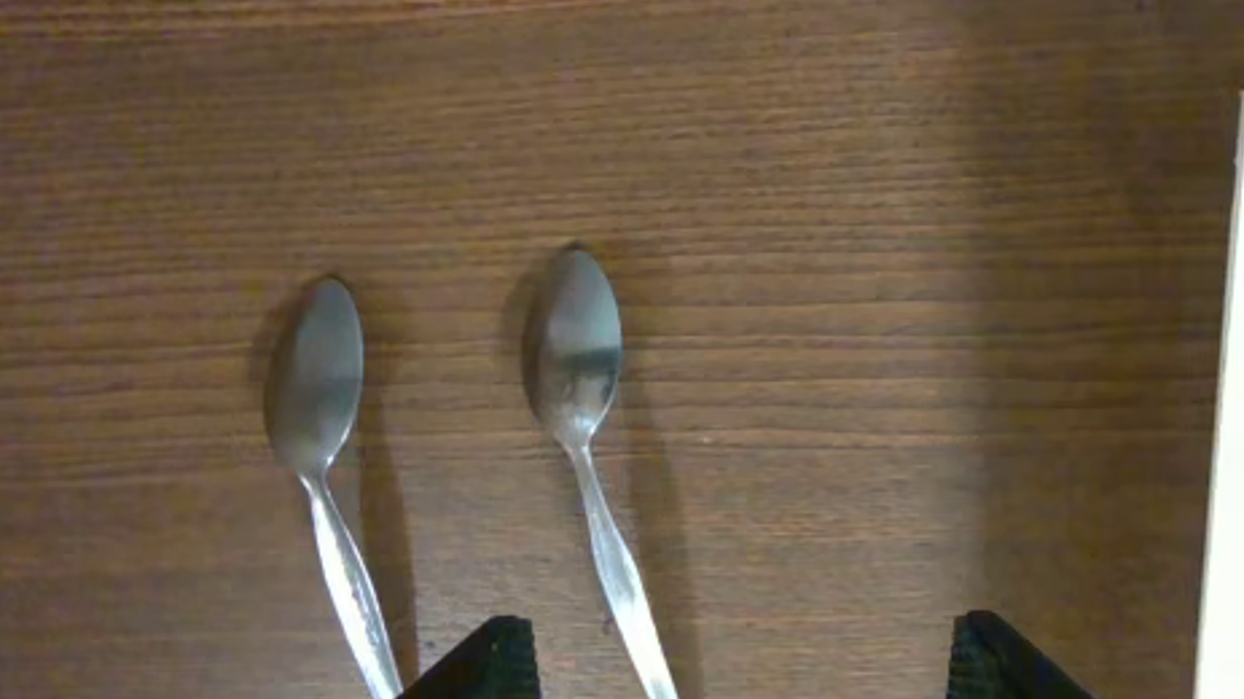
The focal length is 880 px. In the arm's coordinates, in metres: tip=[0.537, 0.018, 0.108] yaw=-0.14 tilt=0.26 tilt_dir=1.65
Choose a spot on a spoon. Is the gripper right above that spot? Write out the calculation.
Spoon: pixel (313, 388)
Spot straight below the gripper: (775, 399)
Gap right in the picture: about -0.106 m
Gap up in the picture: about 0.002 m
Picture right, in the arm's axes = (cos(yaw), sin(yaw)) = (cos(-0.14), sin(-0.14)) = (0.990, -0.140)
Picture up, in the arm's axes = (-sin(yaw), cos(yaw)) = (0.140, 0.990)
Move = gap right * picture right + gap up * picture up = -0.106 * (0.990, -0.140) + 0.002 * (0.140, 0.990) = (-0.105, 0.017) m
Goal = tip + move = (0.537, 0.018) + (-0.105, 0.017) = (0.432, 0.035) m
Length of the move = sqrt((-0.105)^2 + 0.017^2) = 0.106 m
Lined up (within 0.02 m)? 0.106 >= 0.02, so no
